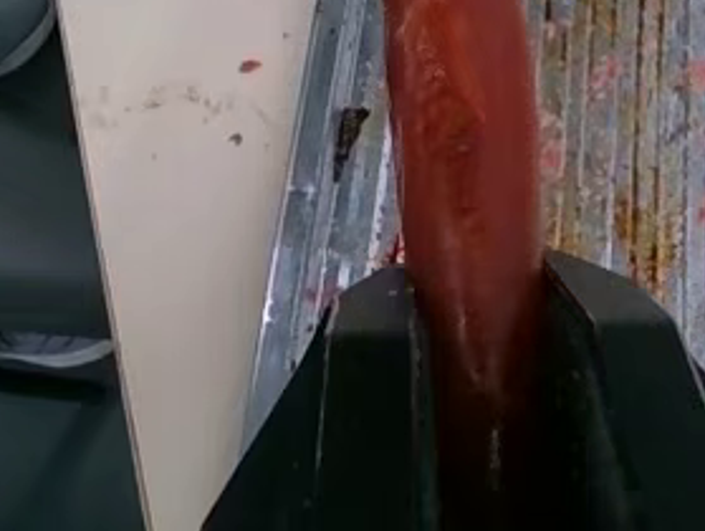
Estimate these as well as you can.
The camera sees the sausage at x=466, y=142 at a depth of 89 millimetres.
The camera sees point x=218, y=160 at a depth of 248 millimetres.
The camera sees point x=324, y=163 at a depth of 238 millimetres.
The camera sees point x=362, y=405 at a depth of 71 millimetres.
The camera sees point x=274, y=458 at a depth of 72 millimetres.
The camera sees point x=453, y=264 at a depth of 86 millimetres.
